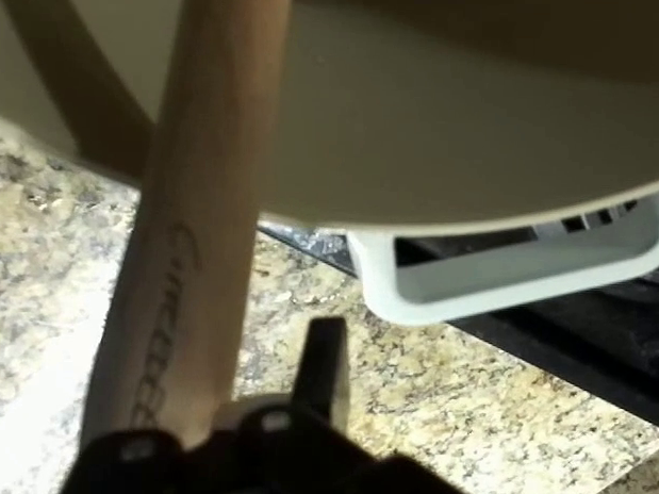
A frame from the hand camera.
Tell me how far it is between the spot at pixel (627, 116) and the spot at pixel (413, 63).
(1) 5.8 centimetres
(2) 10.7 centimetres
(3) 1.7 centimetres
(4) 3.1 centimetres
1

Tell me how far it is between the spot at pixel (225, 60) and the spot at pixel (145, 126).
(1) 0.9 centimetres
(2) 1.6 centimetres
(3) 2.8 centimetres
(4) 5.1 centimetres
3

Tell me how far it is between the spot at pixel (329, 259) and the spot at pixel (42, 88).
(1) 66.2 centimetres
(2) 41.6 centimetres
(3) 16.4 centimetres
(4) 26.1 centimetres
3

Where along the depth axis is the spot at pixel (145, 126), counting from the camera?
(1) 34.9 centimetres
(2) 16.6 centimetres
2

